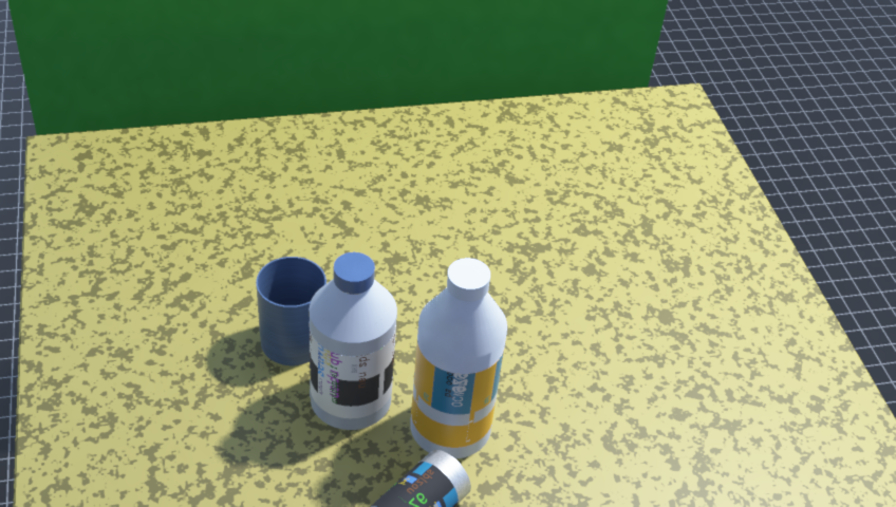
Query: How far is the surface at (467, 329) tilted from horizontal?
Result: 61°.
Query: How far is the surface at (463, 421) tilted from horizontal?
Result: 90°.
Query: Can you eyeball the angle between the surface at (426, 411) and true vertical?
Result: 0°.
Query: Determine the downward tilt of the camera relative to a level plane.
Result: 45°.
